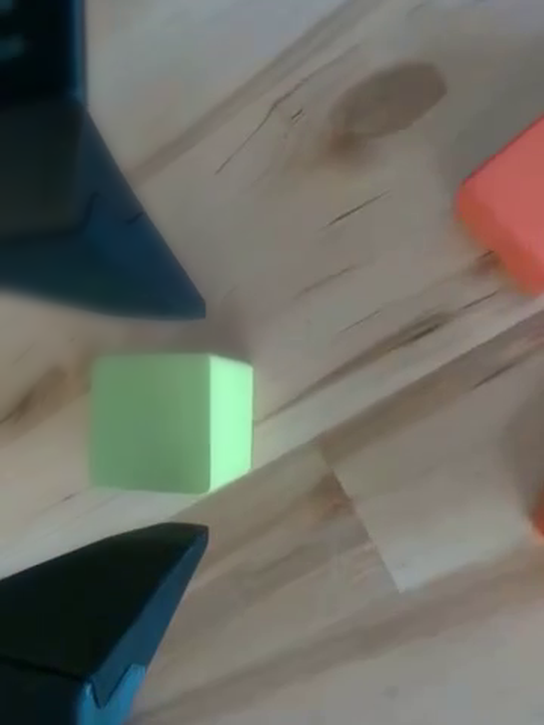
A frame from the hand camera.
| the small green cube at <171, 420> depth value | 10.3 cm |
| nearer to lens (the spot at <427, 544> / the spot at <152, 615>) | the spot at <152, 615> |
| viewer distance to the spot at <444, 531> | 11.7 cm |
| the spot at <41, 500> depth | 15.0 cm |
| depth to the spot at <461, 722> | 11.4 cm |
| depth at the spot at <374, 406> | 12.4 cm |
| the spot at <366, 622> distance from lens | 12.1 cm |
